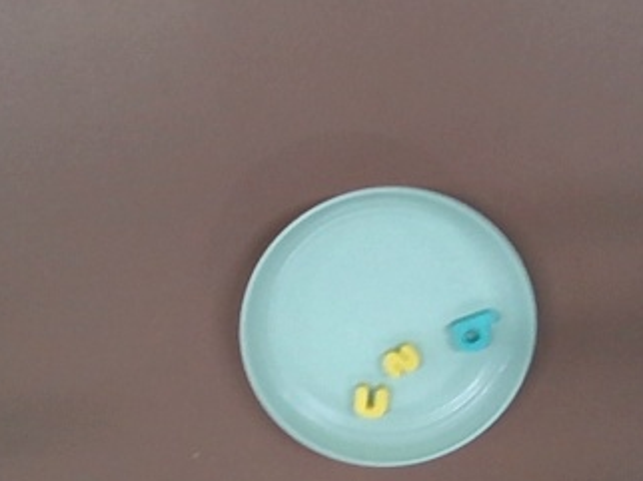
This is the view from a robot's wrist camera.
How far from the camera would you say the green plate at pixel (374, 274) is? Around 0.527 meters
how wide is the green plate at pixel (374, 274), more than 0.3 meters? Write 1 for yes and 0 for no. 0
